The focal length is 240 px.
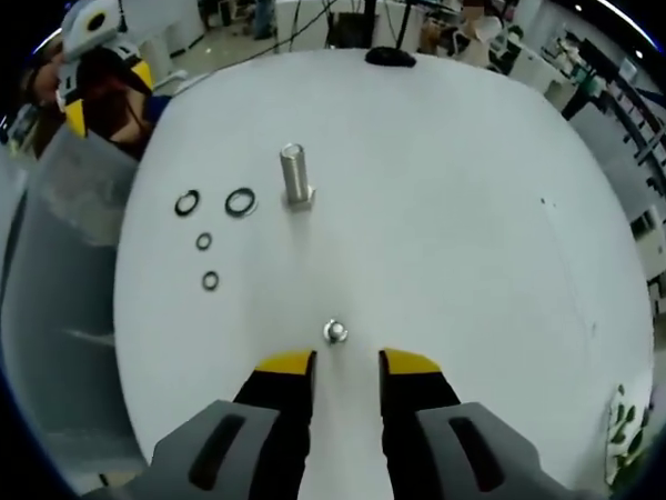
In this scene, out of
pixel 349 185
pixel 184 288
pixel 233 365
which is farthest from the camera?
pixel 349 185

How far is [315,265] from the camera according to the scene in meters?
0.201

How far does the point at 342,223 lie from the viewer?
0.217 metres

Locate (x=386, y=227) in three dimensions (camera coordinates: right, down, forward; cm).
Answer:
(5.0, -2.1, 21.7)

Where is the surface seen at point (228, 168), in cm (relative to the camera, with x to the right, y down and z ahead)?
(-12.3, -9.5, 24.4)

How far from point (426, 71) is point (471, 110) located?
0.150 metres

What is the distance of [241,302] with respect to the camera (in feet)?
0.612

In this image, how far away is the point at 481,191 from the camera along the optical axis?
24.0cm

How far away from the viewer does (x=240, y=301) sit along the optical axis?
7.36 inches

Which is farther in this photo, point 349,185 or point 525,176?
point 525,176

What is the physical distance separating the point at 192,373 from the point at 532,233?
40.2 cm

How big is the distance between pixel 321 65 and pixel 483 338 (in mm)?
506

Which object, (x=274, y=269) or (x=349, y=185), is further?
(x=349, y=185)

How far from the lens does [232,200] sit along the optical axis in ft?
0.743

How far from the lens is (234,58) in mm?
1733

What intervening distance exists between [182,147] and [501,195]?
437mm

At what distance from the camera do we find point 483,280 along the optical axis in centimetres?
19.6

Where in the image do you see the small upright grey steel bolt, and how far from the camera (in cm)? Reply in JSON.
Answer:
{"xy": [335, 332], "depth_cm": 17.8}
